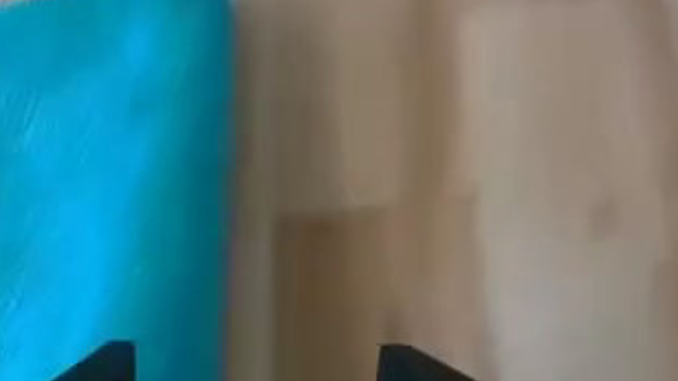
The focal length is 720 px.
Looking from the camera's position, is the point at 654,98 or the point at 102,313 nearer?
the point at 102,313

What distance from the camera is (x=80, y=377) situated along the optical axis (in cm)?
8.2

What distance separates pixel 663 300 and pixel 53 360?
0.12 metres

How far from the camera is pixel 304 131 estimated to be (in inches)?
6.76

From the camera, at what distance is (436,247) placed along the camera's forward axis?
15.2cm

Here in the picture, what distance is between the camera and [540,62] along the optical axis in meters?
0.17

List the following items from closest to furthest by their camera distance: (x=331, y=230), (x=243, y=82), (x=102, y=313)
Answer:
(x=102, y=313), (x=331, y=230), (x=243, y=82)

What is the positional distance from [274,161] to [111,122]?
39mm

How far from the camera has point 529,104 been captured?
16.4 cm

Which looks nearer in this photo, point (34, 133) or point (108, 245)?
point (108, 245)

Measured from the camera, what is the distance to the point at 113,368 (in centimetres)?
8.7

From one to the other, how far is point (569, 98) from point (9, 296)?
0.13 m

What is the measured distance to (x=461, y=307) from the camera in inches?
5.70

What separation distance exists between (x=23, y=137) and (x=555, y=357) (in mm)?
128

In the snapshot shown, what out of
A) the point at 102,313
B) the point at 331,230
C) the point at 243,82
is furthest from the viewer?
the point at 243,82

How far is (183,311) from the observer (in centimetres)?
13.8

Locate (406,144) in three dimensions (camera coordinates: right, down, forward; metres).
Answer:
(0.014, -0.010, 0.165)

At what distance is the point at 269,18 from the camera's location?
190 mm

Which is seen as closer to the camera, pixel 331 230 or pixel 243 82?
pixel 331 230

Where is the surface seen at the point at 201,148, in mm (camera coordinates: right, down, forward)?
(-31, -9, 156)

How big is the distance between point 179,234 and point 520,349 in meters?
0.07

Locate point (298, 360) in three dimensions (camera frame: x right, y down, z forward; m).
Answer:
(-0.009, 0.035, 0.145)

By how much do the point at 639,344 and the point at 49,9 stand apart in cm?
15.6
